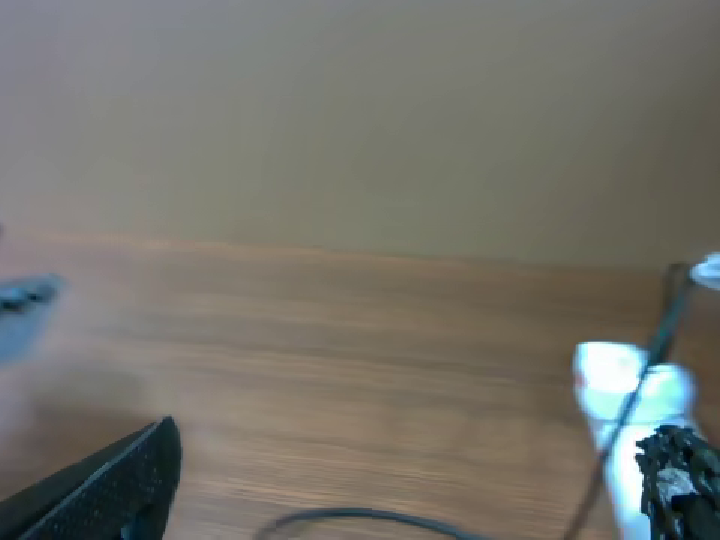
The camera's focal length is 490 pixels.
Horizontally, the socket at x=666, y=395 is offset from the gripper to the right.
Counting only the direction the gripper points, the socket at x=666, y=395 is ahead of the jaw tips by 19 centimeters.
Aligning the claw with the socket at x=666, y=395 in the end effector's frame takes 17 centimeters right and 14 centimeters down.
